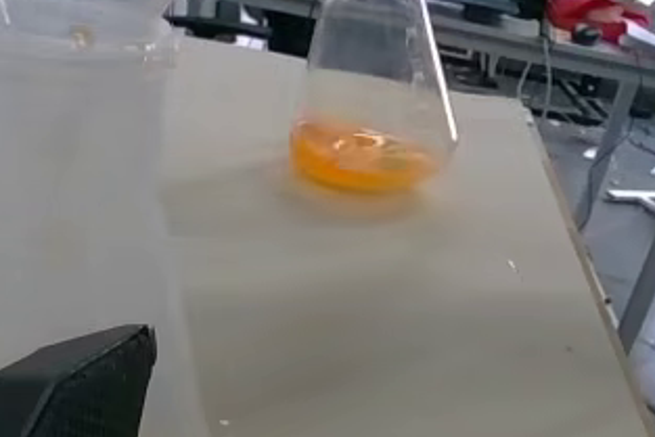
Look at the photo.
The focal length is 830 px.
**Question:** What displacement of the bottle at pixel [375, 126], in camera-frame left/right, up/down and forward/back, would make it coincide with the orange liquid at pixel [337, 155]? Measure in mm. A rough figure will do.
**Answer:** left by 21 mm; down by 14 mm; forward by 9 mm

**Question:** Does the orange liquid span less than 49 mm in width? Return a boolean.
**Answer:** true

